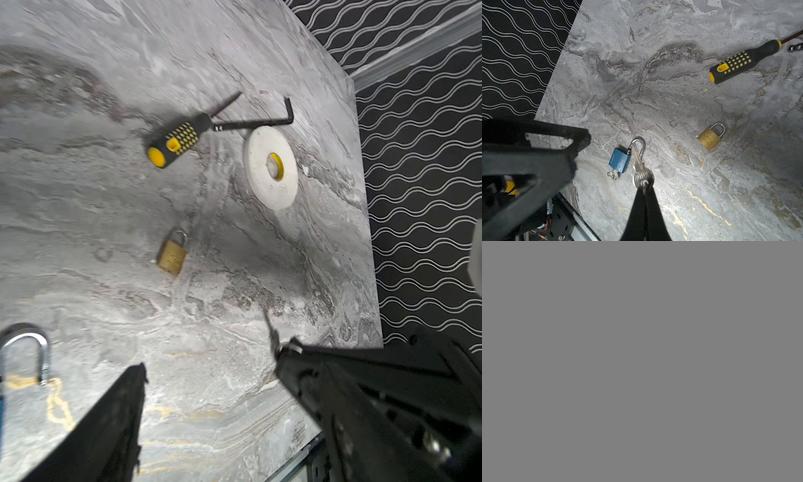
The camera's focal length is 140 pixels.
distance camera the point at (563, 71)
A rough figure will do. Use a full sentence.
=> By my estimate, the point at (563, 71) is 45cm from the camera.
If I drew a straight line from the point at (793, 213) to the small brass padlock at pixel (709, 138), how long would it be? A rough figure will do. Use a full sentence.
=> The distance from the point at (793, 213) to the small brass padlock at pixel (709, 138) is 12cm.
Which of these is closer to the viewer: the point at (650, 51) or the point at (793, 213)? Use a full sentence.
=> Of the point at (650, 51) and the point at (793, 213), nearest the camera position is the point at (793, 213).
